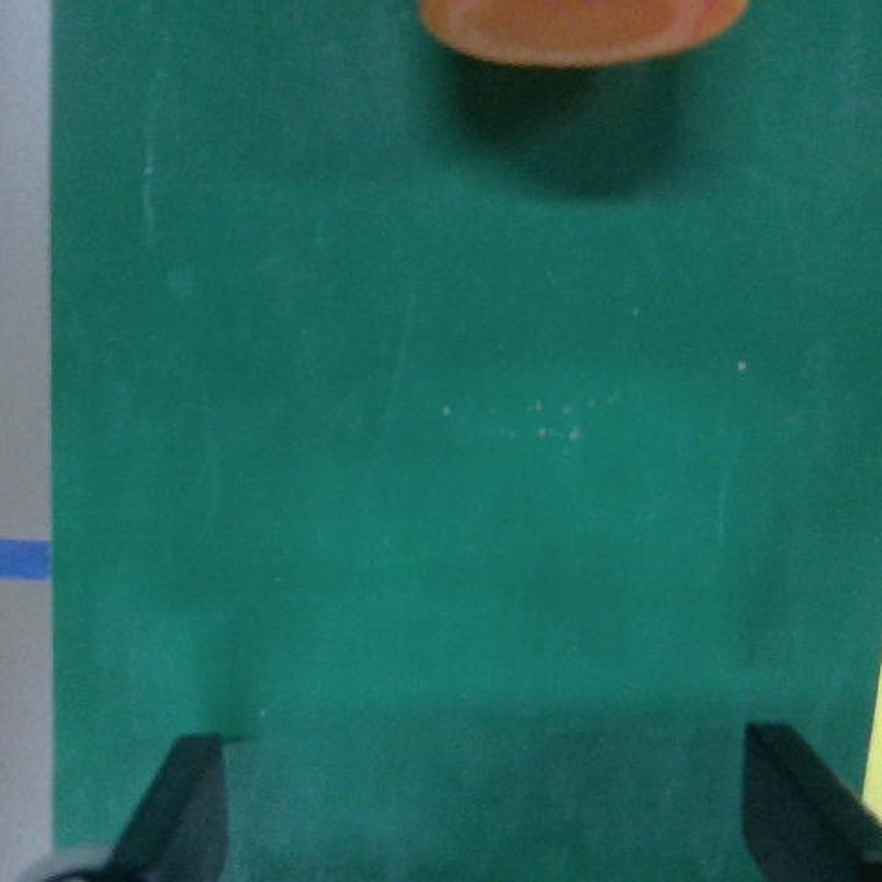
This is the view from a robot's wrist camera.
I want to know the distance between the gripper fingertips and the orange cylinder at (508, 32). Roughly 0.122 metres.
